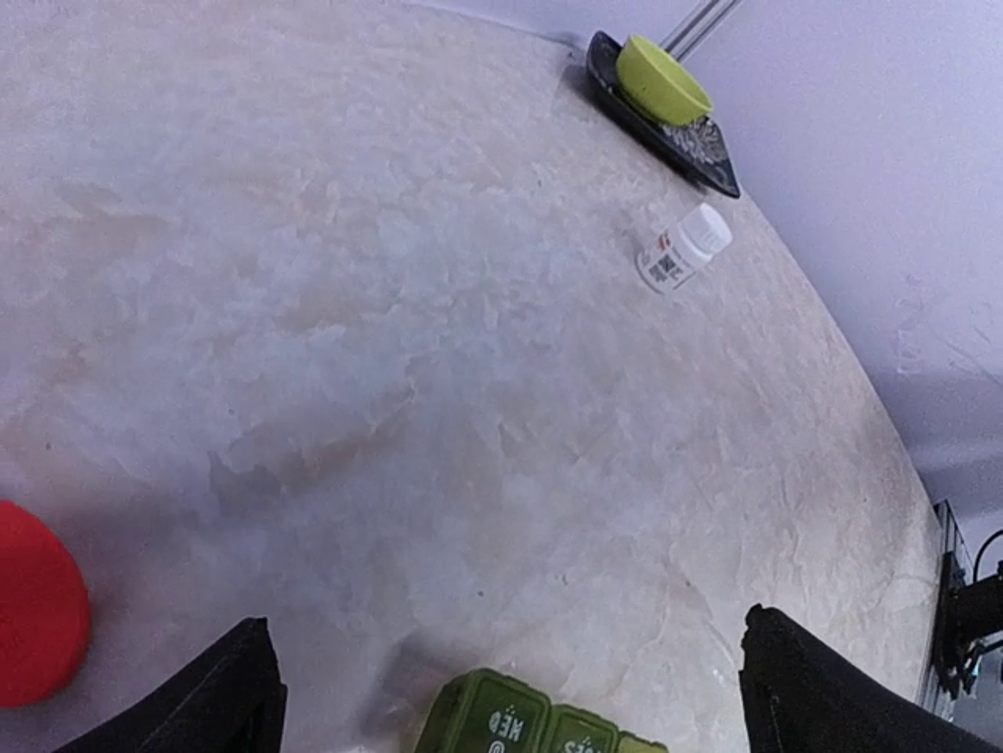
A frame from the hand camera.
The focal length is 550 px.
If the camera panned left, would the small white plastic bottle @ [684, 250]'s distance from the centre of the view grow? yes
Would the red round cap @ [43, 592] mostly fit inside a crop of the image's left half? yes
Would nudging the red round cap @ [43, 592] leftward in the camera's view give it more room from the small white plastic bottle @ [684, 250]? yes
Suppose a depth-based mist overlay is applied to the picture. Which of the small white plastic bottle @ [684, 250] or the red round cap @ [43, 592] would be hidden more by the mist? the small white plastic bottle
